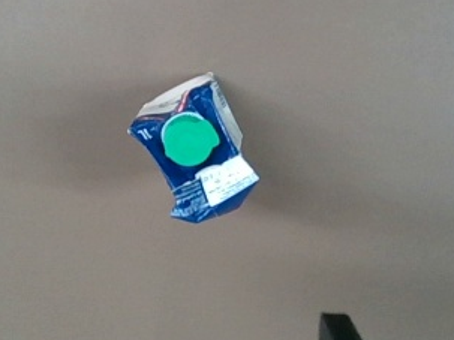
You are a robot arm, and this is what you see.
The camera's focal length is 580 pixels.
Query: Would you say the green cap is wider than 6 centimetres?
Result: No.
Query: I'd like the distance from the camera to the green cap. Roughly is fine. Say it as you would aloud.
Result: Thirty-seven centimetres.
